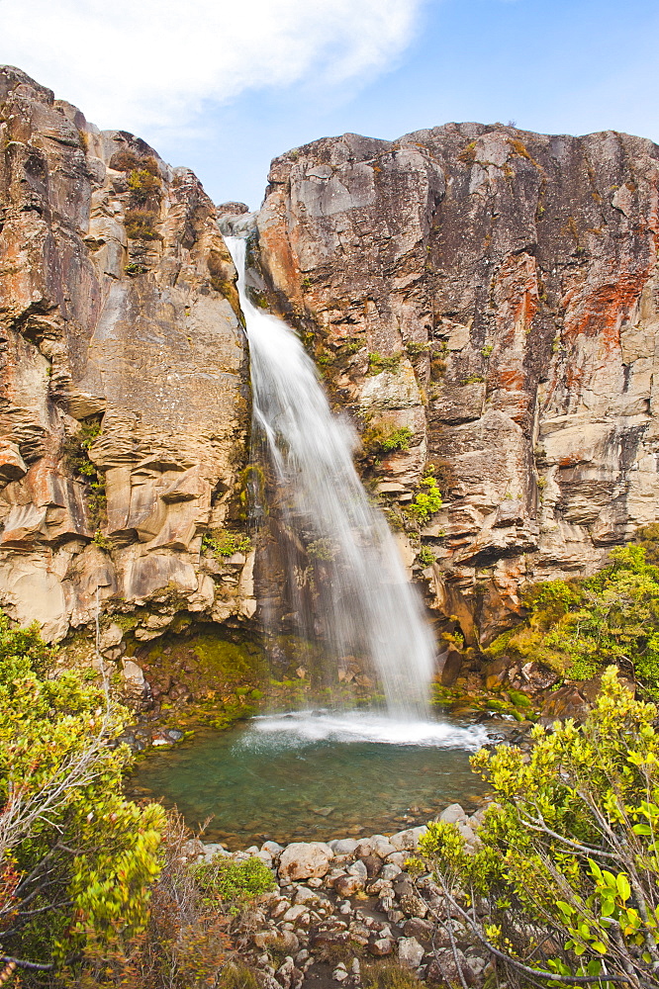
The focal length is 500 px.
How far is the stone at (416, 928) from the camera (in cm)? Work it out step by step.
Edges: (403, 924), (432, 933)
Actual size ~ 34.3 cm
Apparent size = sqrt((432 - 403)**2 + (933 - 924)**2) = 30 px
Depth = focal length * actual size / apparent size = 500 * 34.3 / 30 = 571.7 cm
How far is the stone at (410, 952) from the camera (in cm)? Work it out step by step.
Edges: (410, 936), (410, 969)
Actual size ~ 33.7 cm
Apparent size = 969 - 936 = 33 px
Depth = focal length * actual size / apparent size = 500 * 33.7 / 33 = 510.6 cm
